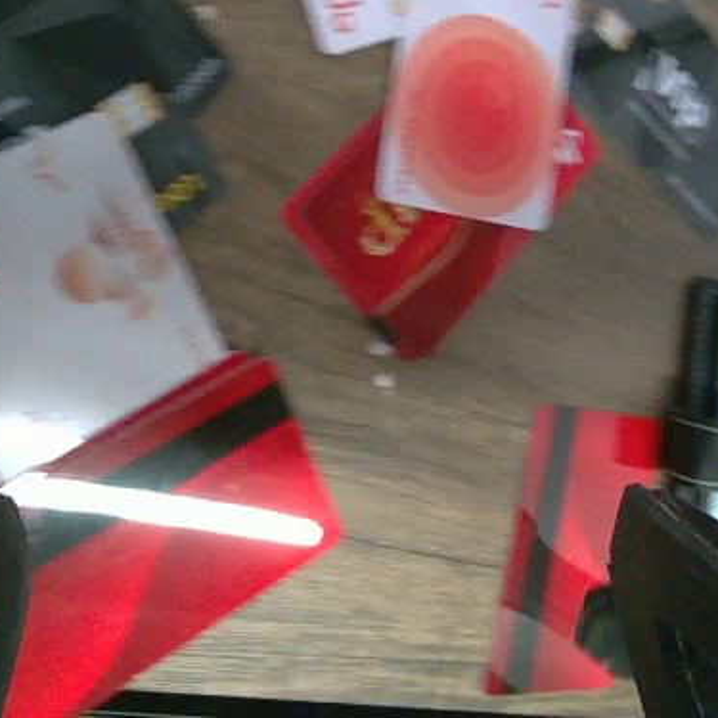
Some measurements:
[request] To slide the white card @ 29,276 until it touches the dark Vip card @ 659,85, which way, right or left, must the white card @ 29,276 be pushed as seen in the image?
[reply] Right.
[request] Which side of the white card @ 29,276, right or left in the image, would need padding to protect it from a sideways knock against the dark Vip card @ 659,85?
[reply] Right.
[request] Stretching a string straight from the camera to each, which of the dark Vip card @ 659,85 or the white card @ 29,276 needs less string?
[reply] The white card.
